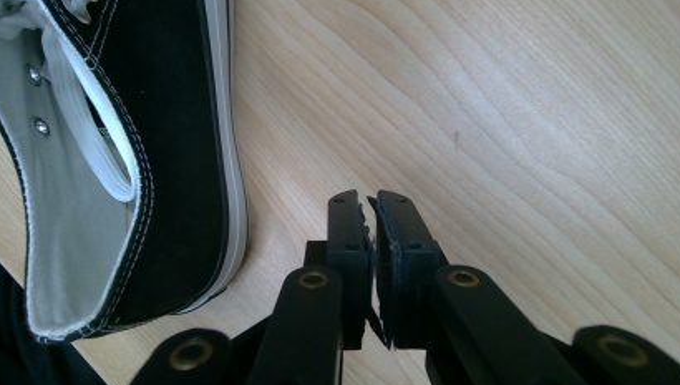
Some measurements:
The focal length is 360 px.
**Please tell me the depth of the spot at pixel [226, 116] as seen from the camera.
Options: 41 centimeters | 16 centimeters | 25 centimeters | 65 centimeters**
16 centimeters

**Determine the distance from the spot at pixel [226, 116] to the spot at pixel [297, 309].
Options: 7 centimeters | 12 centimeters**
12 centimeters

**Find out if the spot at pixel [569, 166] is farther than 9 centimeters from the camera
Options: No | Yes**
Yes

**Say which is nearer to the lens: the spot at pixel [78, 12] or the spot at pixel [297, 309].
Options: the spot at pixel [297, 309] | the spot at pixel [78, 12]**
the spot at pixel [297, 309]

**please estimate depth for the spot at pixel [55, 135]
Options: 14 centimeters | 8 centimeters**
14 centimeters

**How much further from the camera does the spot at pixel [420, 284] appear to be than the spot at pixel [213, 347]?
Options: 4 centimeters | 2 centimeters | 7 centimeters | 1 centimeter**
2 centimeters

